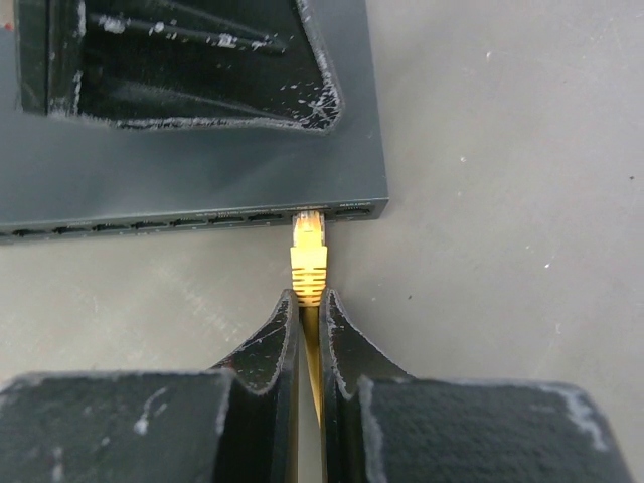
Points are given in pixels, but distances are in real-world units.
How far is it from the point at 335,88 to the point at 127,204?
0.254 feet

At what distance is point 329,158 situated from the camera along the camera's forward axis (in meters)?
0.14

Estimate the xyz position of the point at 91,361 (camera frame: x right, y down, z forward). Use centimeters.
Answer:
(-8.9, 4.5, 15.0)

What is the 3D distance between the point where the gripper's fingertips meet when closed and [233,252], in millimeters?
38

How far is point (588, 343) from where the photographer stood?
0.15 meters

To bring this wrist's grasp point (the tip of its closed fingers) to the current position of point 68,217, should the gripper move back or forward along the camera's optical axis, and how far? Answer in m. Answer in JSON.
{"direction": "back", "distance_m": 0.020}

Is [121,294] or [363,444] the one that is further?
[121,294]

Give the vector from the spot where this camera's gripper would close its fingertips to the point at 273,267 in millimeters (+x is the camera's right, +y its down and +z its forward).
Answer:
(-16, -11, 9)

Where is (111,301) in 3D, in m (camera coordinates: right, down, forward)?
(-0.084, 0.022, 0.156)

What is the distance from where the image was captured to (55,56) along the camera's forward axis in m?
0.07

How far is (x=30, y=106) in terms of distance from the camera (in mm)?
80

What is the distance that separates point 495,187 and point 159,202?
0.432 feet

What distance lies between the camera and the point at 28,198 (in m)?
0.13

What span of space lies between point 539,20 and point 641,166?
8.1 centimetres

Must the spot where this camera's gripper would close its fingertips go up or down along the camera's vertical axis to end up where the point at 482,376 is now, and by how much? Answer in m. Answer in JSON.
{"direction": "down", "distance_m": 0.030}

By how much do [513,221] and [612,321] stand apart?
0.175 ft

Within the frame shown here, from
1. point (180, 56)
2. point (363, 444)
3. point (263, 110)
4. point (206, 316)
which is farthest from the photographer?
point (206, 316)

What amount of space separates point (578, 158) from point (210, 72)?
6.06 inches

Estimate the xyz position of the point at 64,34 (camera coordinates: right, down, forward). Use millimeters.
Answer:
(-47, -39, 72)

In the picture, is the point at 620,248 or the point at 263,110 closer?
the point at 263,110

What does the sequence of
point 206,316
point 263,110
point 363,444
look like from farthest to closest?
point 206,316, point 263,110, point 363,444

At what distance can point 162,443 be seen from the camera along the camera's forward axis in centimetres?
3.0

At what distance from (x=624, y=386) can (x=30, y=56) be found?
0.670 feet

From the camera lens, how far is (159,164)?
5.21 inches

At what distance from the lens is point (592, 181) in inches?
6.51

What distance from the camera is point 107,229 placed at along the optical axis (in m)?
0.15

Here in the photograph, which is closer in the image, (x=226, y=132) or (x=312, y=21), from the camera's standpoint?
(x=312, y=21)
